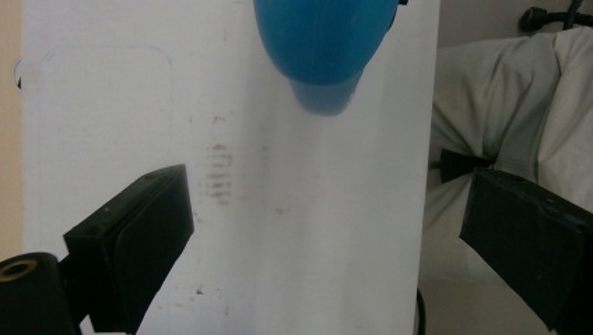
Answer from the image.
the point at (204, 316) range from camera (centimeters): 37
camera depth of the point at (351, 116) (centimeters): 34
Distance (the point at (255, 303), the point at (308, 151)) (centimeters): 19
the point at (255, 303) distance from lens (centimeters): 36
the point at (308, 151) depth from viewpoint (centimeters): 35
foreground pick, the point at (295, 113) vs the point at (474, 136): point at (295, 113)
